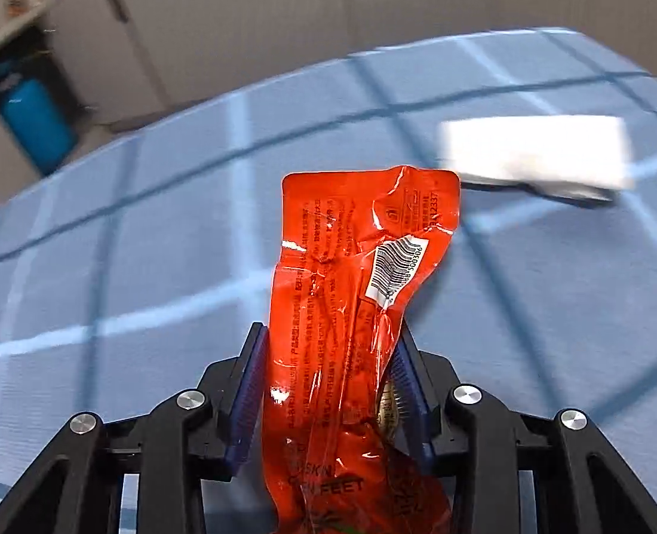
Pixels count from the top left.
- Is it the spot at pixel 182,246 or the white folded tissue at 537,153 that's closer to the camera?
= white folded tissue at 537,153
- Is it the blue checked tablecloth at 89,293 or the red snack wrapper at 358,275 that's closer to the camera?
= red snack wrapper
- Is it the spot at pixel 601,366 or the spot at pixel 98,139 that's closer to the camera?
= spot at pixel 601,366
